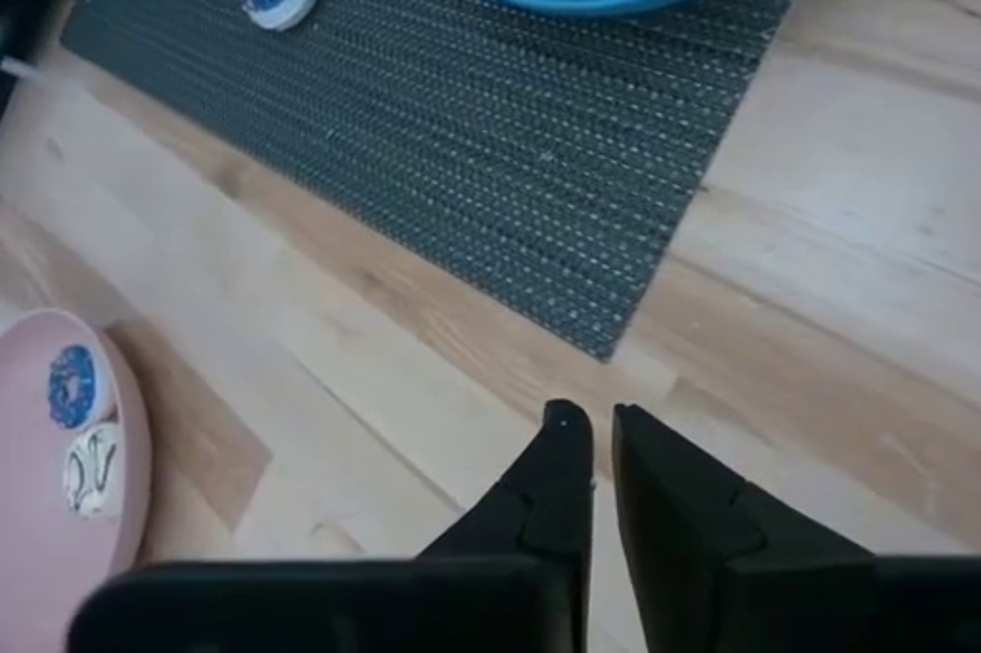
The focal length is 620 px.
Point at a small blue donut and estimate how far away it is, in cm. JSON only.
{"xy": [71, 370], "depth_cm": 33.5}
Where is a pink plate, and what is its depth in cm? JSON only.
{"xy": [29, 556], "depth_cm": 35.0}
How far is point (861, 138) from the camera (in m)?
0.188
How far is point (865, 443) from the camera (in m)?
0.178
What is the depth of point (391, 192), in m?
0.272
